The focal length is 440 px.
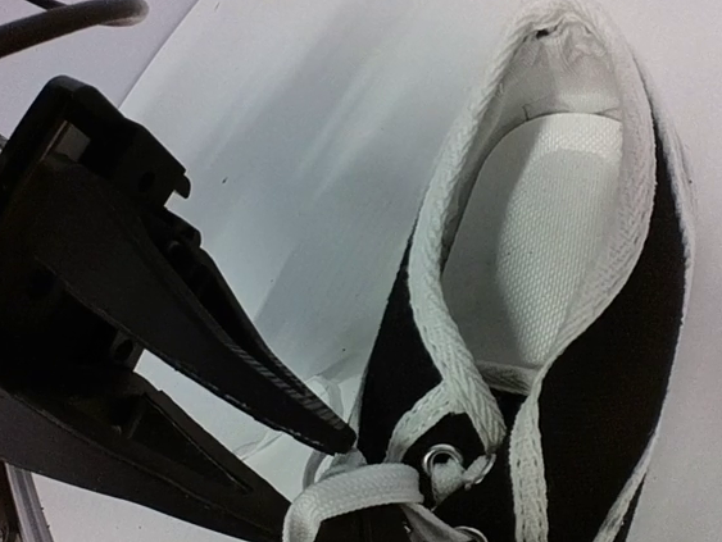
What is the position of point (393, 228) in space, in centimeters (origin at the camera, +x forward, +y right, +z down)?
(18.6, 1.4, -1.8)

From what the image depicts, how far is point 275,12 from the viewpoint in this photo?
0.34 m

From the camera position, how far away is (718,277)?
0.11 meters

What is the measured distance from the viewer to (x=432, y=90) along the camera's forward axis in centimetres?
20.3

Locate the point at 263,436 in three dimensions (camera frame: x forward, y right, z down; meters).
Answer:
(0.184, -0.044, 0.074)

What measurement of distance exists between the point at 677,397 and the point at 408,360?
0.09m

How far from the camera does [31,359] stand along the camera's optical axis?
0.266 ft

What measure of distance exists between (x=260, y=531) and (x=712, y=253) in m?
0.15

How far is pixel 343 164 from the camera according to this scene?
0.22m

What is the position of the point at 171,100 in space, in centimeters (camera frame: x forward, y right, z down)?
(38.4, -18.6, -16.7)

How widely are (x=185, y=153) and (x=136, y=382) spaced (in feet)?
0.83

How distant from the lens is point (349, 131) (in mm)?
224

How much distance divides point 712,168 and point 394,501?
0.15m

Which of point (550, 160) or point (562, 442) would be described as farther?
point (550, 160)

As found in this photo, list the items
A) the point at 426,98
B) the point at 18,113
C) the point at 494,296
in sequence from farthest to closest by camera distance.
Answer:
the point at 18,113, the point at 426,98, the point at 494,296

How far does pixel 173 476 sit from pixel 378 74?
21.9 centimetres

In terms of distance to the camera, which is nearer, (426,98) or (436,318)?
(436,318)

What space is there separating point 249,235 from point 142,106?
0.31m

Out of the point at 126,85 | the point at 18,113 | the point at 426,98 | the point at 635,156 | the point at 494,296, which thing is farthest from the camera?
the point at 126,85

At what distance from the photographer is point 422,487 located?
82 millimetres

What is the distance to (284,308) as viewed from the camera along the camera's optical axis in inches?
8.03

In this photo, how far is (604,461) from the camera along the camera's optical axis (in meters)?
0.07

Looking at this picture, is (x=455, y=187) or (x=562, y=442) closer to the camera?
(x=562, y=442)
